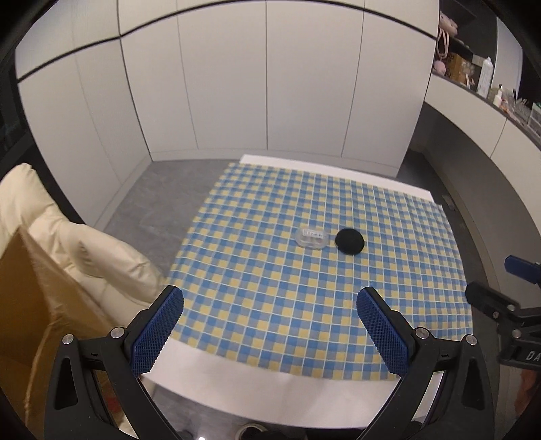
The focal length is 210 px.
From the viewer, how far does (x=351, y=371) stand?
0.730ft

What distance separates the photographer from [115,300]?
32.2cm

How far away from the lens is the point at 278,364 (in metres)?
0.235

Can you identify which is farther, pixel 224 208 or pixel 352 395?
pixel 224 208

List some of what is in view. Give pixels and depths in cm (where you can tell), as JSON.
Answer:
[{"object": "blue-and-yellow checked cloth", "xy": [271, 288], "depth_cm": 30.7}, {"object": "cream armchair", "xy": [85, 244]}, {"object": "round black puff", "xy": [349, 240], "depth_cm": 35.1}, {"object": "open cardboard box", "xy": [30, 305]}, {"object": "small clear plastic case", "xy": [311, 238]}]

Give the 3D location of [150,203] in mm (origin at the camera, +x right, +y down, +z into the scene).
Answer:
(-702, -149, 1086)

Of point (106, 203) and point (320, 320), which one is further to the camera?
point (106, 203)

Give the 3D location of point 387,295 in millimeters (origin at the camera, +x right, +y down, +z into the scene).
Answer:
(197, 110, 291)

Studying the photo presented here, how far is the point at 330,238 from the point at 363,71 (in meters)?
0.992

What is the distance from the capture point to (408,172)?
1301 mm

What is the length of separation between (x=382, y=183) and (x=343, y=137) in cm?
77.8

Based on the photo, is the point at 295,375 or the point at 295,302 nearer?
the point at 295,375

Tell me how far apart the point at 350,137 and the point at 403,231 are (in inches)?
36.63

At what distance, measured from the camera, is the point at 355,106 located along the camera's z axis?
3.051 feet

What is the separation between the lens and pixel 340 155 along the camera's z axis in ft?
3.957

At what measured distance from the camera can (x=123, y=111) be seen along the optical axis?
91.8cm

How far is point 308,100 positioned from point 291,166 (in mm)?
723

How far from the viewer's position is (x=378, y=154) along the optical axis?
1142mm
